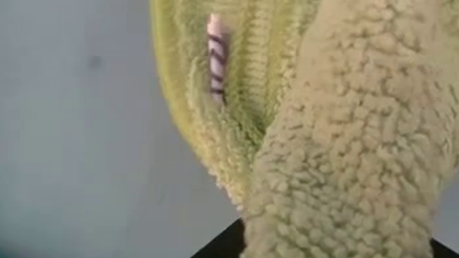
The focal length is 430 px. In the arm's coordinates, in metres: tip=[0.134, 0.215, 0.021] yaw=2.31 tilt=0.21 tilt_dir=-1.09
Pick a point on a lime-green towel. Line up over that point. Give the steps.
Lime-green towel: pixel (330, 256)
Going straight down, the gripper lands at: (329, 180)
Gap right in the image ~ 0.006 m
Gap up in the image ~ 0.017 m, after correcting for the viewing angle (in raw pixels, the point is below the landing spot)
Image right, in the arm's axes = (cos(yaw), sin(yaw)) = (cos(2.31), sin(2.31)) = (-0.674, 0.739)
Image up, in the arm's axes = (-sin(yaw), cos(yaw)) = (-0.739, -0.674)
Move = gap right * image right + gap up * image up = 0.006 * (-0.674, 0.739) + 0.017 * (-0.739, -0.674) = (-0.017, -0.007) m
Goal = tip + move = (0.134, 0.215) + (-0.017, -0.007) = (0.117, 0.208) m
Distance to move = sqrt((-0.017)**2 + (-0.007)**2) = 0.018 m
Lined up before the move (within 0.02 m)? 0.018 < 0.02, so yes
